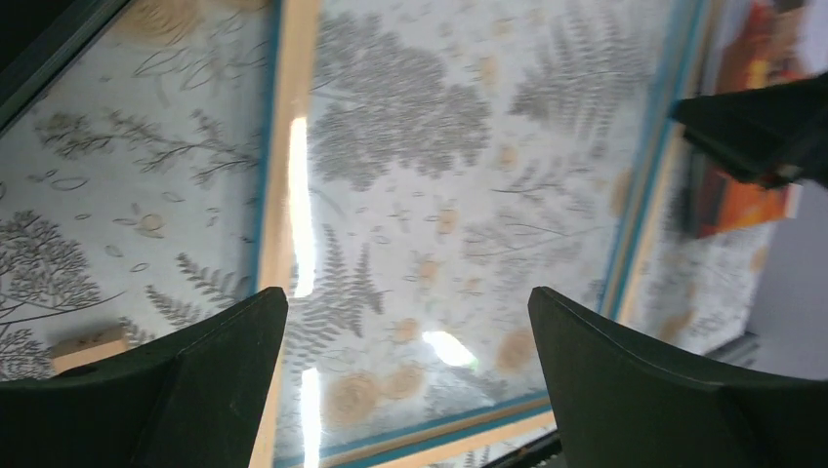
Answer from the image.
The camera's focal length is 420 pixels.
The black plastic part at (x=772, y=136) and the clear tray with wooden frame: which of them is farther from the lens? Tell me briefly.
It would be the black plastic part.

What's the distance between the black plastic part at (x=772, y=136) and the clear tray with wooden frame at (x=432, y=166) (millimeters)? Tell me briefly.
Roughly 250 millimeters in a straight line.

